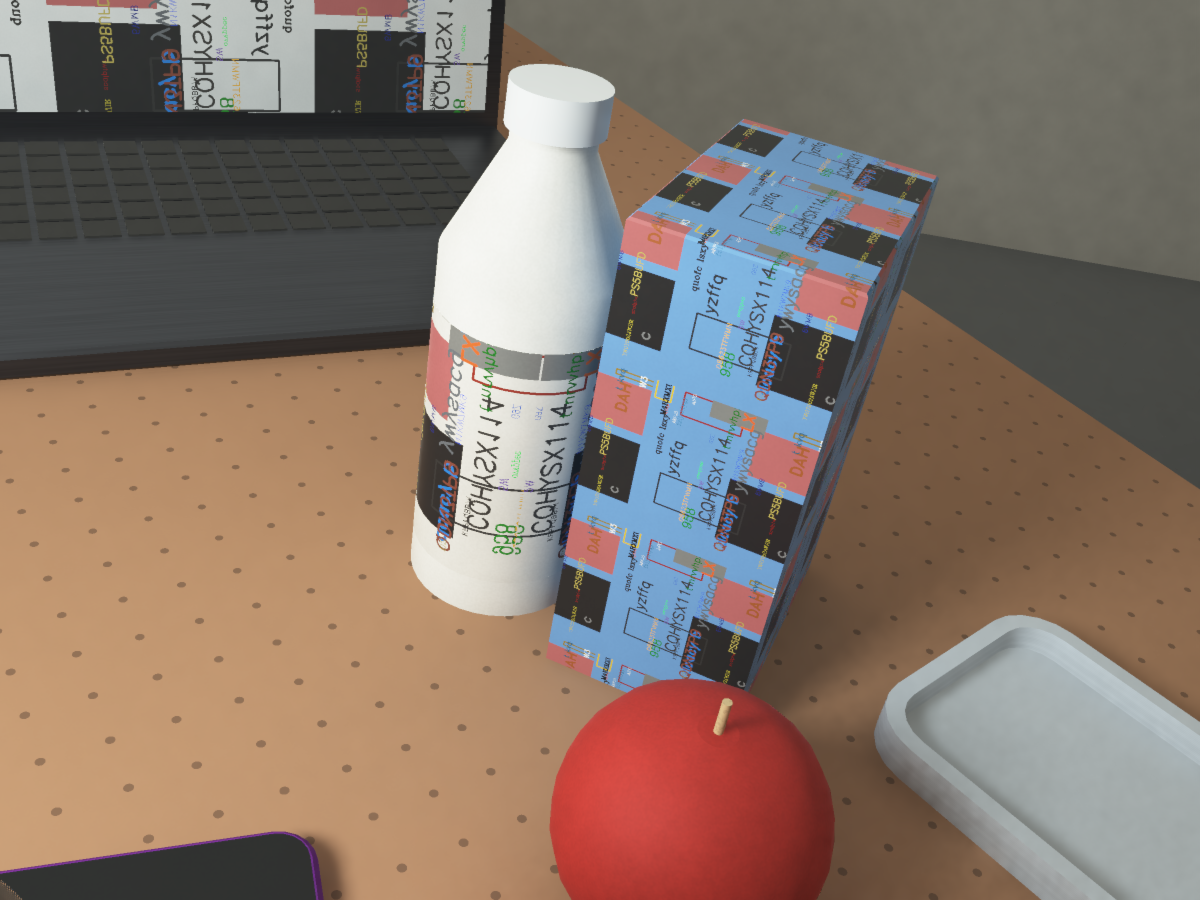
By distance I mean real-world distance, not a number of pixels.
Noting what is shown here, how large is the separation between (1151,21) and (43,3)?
2.45m

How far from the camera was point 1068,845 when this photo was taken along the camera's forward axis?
1.204 feet

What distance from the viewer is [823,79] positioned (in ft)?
8.57

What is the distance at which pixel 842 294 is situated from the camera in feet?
0.98

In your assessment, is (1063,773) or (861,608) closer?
(1063,773)

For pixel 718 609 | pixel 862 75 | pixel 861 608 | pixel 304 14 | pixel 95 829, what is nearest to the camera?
pixel 95 829

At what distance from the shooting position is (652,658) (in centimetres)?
38.1

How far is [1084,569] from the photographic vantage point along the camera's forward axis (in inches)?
19.28

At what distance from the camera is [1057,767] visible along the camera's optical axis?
15.46 inches

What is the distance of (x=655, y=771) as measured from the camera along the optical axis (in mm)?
287

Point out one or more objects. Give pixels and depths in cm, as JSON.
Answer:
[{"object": "box", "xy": [728, 402], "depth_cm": 32.6}]

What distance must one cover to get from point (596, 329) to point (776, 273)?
0.07 m

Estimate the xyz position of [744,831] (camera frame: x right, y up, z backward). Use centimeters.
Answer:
(3.3, -8.8, -28.1)

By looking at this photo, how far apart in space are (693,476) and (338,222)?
334 millimetres

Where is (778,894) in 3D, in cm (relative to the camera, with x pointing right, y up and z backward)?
(4.2, -10.4, -28.4)

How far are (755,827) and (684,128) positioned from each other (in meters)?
2.54

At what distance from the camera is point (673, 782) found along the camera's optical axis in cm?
28.5

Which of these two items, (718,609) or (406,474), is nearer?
(718,609)
